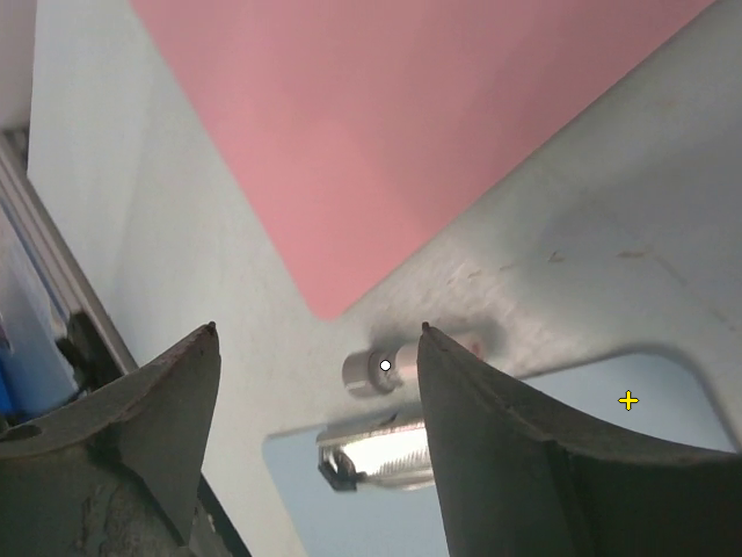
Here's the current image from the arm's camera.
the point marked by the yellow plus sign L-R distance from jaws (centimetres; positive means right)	+8.7
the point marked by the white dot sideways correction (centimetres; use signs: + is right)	+2.5
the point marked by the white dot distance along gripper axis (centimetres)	1.0
